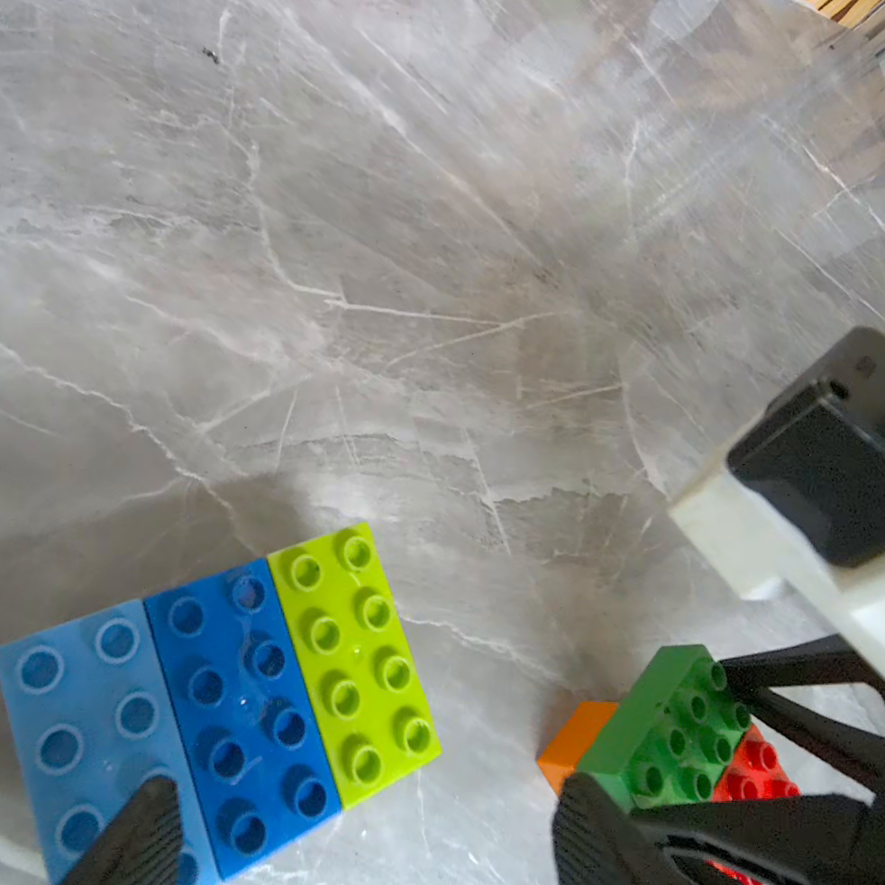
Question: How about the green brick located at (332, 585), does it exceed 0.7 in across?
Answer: yep

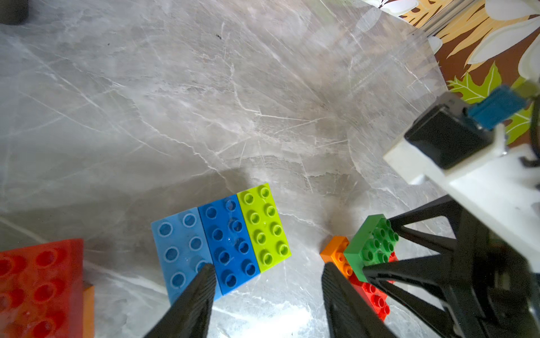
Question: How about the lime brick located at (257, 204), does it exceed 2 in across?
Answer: nope

